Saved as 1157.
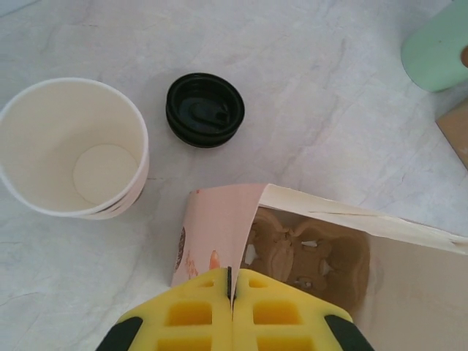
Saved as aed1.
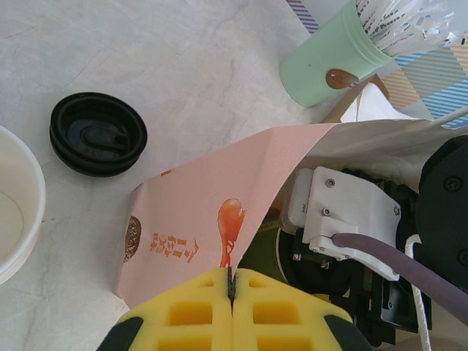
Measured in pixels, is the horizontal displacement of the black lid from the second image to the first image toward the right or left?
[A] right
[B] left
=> A
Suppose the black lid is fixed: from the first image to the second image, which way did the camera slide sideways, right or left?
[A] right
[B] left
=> A
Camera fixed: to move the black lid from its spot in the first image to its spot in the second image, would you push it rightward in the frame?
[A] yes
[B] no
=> B
